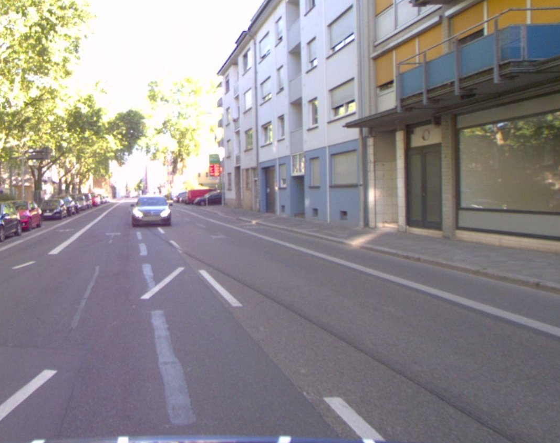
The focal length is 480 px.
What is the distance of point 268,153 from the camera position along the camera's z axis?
31.4 meters

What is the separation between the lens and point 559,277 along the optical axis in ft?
33.4

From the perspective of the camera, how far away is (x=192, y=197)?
5878 cm

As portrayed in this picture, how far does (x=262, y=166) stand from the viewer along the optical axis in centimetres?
3298

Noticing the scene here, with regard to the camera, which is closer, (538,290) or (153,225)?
(538,290)

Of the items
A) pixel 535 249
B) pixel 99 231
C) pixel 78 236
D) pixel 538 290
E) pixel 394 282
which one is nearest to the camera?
pixel 538 290

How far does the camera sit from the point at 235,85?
4028 cm

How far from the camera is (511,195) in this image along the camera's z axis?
15.4 meters

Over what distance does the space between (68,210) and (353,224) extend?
68.3 feet

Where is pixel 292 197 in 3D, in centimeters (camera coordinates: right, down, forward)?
(34, -134, 2762)

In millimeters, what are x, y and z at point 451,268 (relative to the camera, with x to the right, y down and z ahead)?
(3130, 912, 11244)

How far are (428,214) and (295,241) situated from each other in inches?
154

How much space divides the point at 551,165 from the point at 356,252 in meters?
5.50

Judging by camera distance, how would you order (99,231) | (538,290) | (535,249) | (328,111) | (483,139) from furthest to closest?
(328,111)
(99,231)
(483,139)
(535,249)
(538,290)

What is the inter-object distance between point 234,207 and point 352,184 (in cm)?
2115

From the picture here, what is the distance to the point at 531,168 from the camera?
15.5 metres

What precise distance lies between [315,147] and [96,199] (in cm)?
4414

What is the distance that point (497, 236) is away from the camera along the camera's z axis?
1376cm

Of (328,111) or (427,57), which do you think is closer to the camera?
(427,57)

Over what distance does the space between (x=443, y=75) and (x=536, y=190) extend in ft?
15.8

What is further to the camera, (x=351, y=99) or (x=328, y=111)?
(x=328, y=111)

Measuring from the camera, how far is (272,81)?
2993 centimetres

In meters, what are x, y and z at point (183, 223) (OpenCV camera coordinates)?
(-5.05, 0.14, 24.49)
